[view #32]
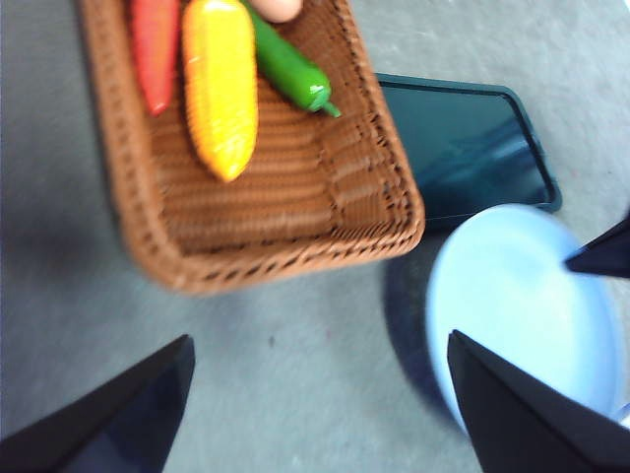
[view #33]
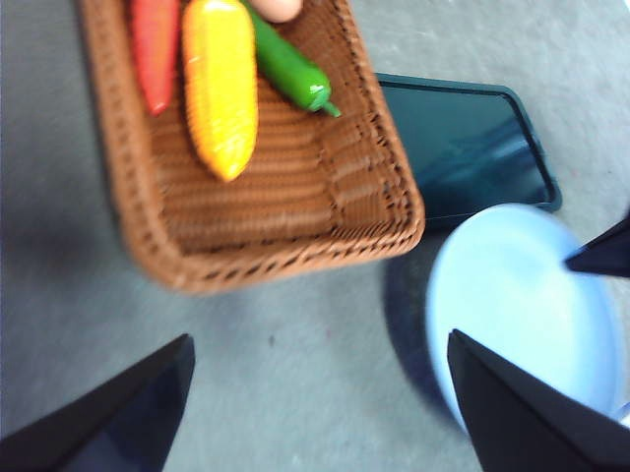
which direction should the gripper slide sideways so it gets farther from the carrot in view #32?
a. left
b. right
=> b.
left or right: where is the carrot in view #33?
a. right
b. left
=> b.
